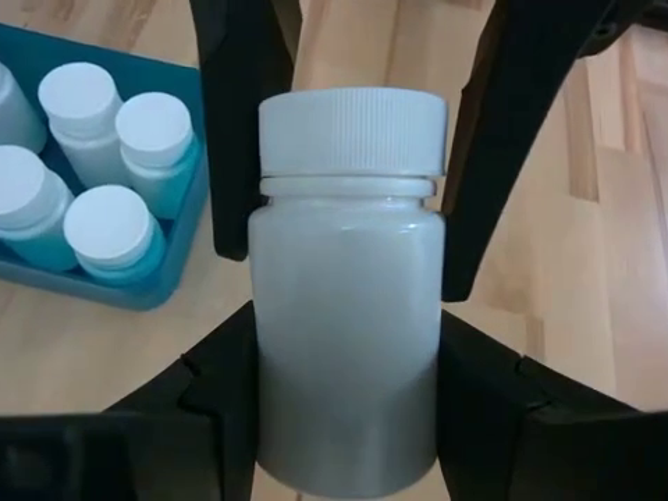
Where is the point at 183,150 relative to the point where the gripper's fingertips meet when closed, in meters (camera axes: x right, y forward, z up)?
(-0.078, 0.110, 0.067)

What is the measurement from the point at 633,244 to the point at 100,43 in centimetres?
40.2

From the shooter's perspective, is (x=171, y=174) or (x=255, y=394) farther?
(x=171, y=174)

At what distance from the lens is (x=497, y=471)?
2.64 inches

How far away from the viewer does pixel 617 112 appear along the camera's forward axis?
370 mm

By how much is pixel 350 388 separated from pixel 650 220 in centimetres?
34.0

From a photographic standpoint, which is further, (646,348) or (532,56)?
(646,348)

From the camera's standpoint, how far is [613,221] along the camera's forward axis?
327 millimetres

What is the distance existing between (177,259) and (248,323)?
15.4cm

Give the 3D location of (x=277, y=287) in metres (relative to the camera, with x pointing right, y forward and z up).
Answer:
(-0.010, 0.080, -0.006)

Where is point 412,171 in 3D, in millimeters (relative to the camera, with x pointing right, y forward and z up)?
(13, 76, 13)

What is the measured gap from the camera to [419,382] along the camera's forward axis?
0.082 metres

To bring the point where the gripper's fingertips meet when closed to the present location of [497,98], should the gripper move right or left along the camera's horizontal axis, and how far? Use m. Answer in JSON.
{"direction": "right", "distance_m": 0.025}

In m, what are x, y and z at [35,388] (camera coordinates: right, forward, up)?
(-0.154, 0.223, -0.072)

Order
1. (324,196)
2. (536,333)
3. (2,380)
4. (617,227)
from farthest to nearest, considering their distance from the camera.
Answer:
(617,227) → (536,333) → (2,380) → (324,196)

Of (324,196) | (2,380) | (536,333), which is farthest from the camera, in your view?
(536,333)

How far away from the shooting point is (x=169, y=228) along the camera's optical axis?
0.265 meters

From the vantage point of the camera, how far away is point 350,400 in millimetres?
79

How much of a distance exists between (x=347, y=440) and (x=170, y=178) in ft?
0.607

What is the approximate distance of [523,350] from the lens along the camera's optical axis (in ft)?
0.914

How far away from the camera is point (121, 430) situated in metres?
0.037

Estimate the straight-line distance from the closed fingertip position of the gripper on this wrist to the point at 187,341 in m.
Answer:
0.164

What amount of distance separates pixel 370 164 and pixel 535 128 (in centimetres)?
3.1

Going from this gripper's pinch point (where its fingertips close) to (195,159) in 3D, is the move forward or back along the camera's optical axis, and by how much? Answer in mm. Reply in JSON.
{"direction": "forward", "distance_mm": 121}

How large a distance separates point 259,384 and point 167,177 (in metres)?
0.167

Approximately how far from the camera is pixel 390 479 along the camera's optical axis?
81mm
